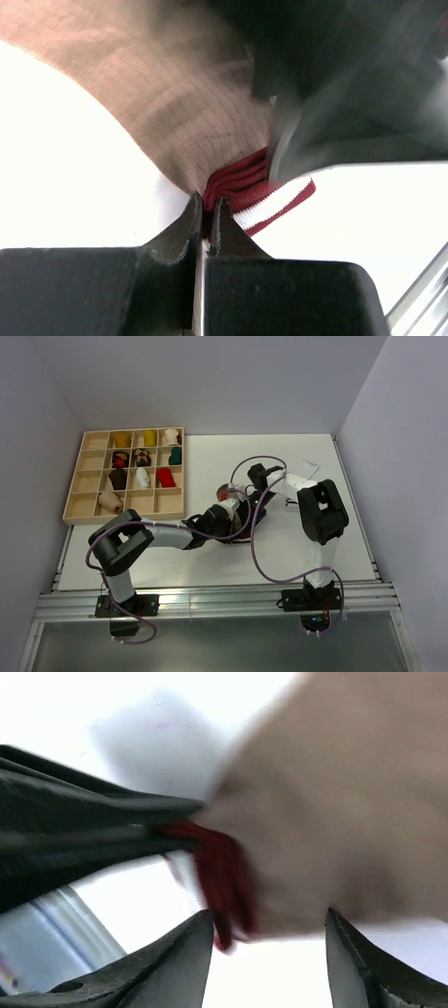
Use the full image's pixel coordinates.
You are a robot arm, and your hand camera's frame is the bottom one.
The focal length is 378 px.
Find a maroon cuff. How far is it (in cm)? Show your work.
Position in the image: (221, 880)
Edge pixels: (199, 887), (248, 865)
Apparent size = √((248 - 199)² + (887 - 865)²) = 54 px
Actual size ≈ 2.4 cm
Distance = focal length · actual size / apparent size = 378 · 2.4 / 54 = 16.8 cm
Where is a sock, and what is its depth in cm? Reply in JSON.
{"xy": [398, 789], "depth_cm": 11.4}
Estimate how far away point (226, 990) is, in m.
0.244
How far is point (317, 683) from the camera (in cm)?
11.0
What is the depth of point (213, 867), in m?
0.160
